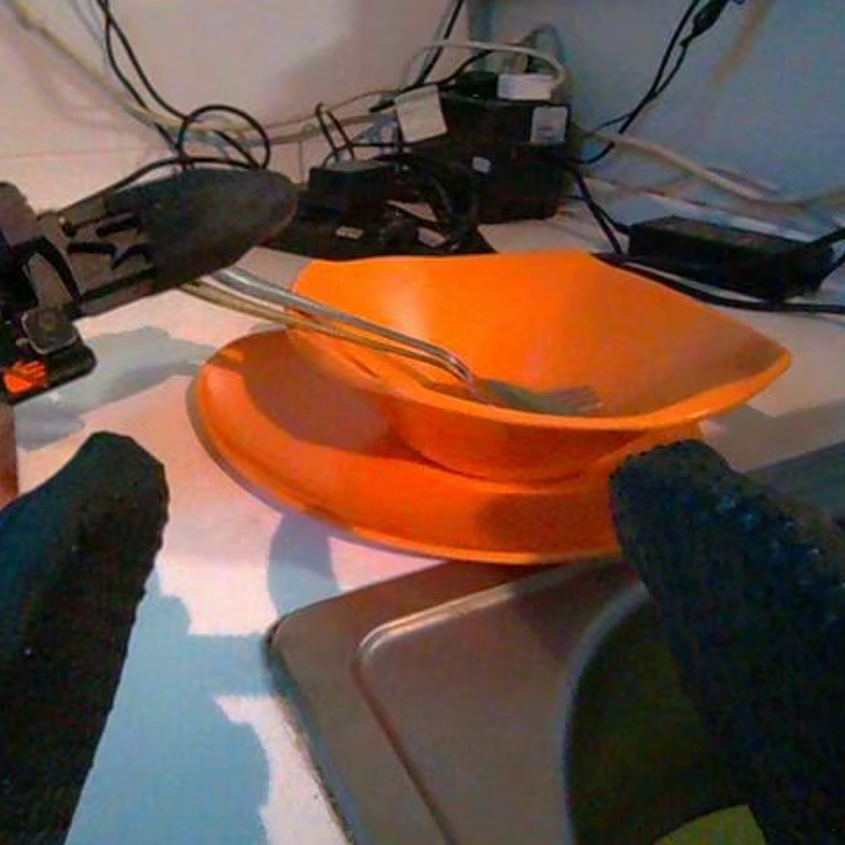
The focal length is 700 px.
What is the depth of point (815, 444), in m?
0.310
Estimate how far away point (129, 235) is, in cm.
22.3
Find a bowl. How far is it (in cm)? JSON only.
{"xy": [539, 321], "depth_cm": 34.6}
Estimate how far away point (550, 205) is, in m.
0.669
